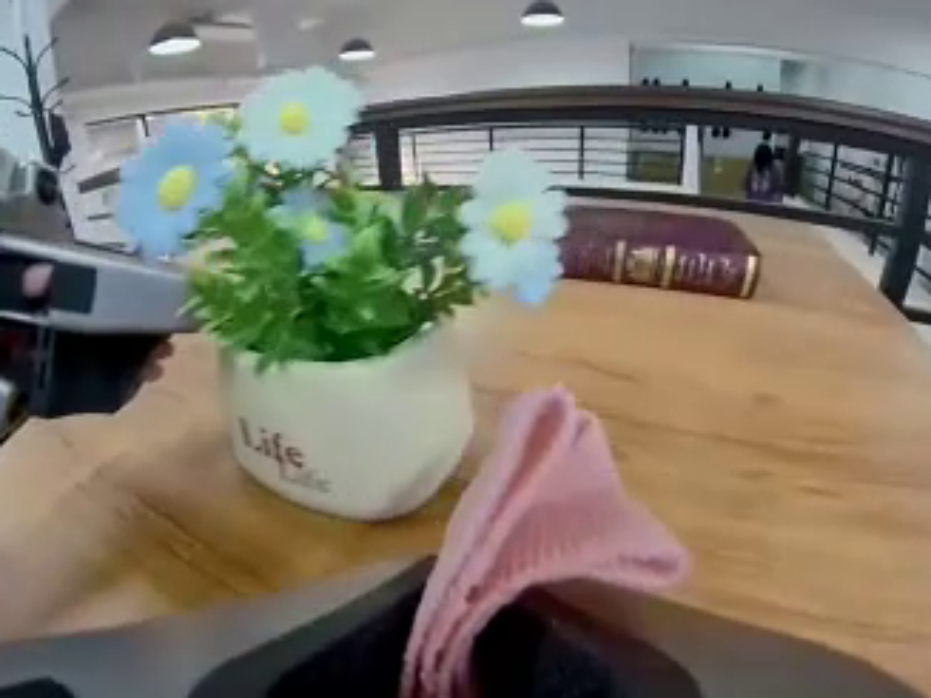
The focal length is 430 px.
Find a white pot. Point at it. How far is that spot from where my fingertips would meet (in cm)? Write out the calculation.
Where the fingertips would meet: at (438, 556), depth ~ 10.7 cm
White pot: at (357, 437), depth ~ 16.7 cm
Ahead = object depth - fingertip depth = 16.7 - 10.7 = 6.0 cm
Right of the fingertips ~ -3.6 cm
Down from the fingertips ~ -2.0 cm
Total distance = sqrt(ahead**2 + right**2 + down**2) = sqrt(6.0**2 + (-3.6)**2 + (-2.0)**2) = 7.3 cm
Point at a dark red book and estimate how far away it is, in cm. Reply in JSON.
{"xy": [610, 246], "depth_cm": 40.4}
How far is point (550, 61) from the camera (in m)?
4.792
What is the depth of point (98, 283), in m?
0.138
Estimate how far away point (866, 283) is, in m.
0.408
